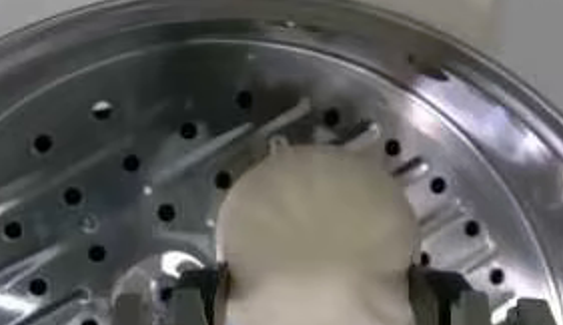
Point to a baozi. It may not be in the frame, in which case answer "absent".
(313,245)
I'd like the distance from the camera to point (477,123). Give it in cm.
Depth: 23.3 cm.
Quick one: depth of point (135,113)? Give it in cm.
About 25.0 cm.
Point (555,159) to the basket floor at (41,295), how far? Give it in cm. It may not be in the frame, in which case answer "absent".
approx 19.1 cm
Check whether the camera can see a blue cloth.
nope
